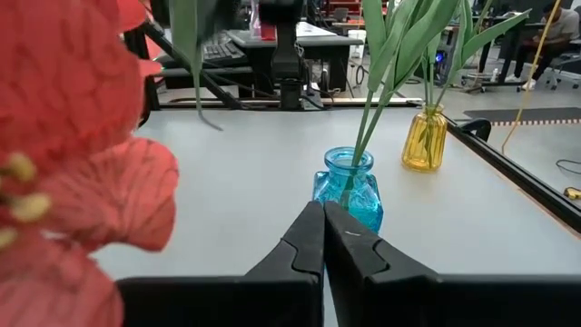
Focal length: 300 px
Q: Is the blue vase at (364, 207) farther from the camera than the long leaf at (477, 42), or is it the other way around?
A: the long leaf
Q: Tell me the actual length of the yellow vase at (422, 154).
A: 0.108 metres
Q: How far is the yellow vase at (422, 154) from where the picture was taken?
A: 0.510 metres
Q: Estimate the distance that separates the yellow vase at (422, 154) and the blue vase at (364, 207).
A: 0.288 metres
